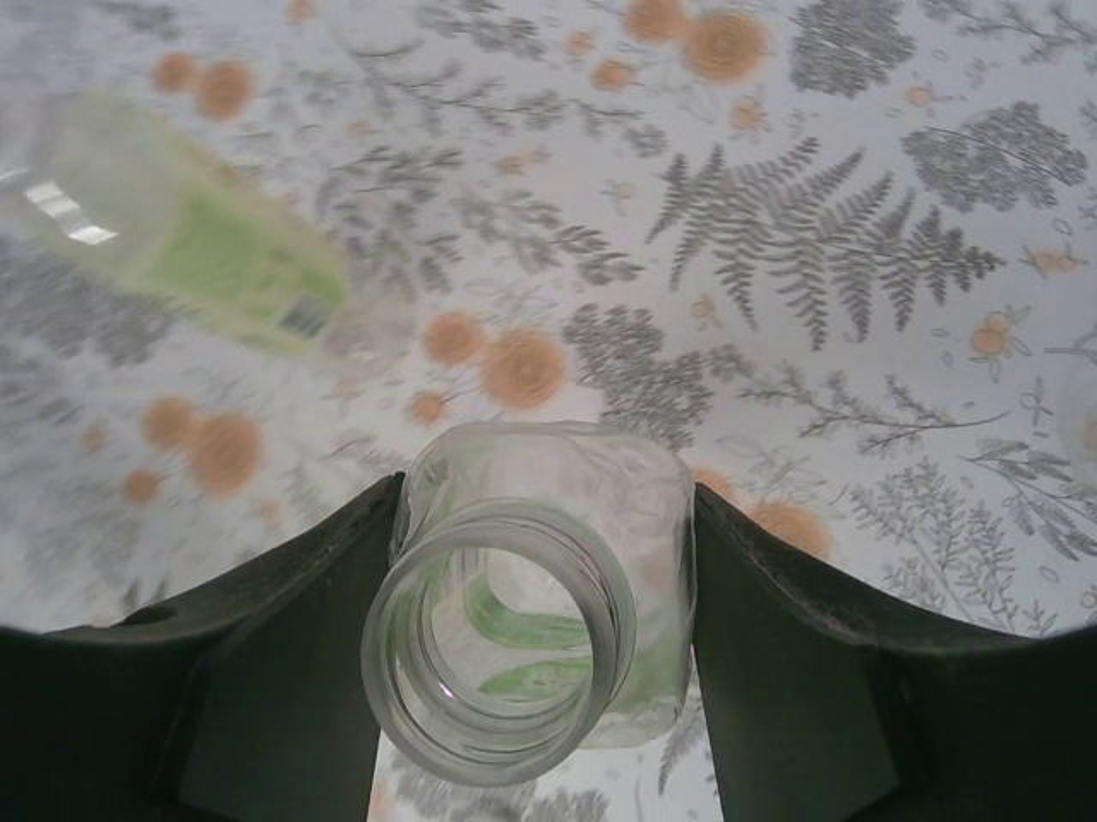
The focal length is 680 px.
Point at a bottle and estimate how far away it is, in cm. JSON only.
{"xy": [527, 632], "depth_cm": 12.6}
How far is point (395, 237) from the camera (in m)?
0.36
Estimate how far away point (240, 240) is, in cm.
21.9
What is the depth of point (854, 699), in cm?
6.4
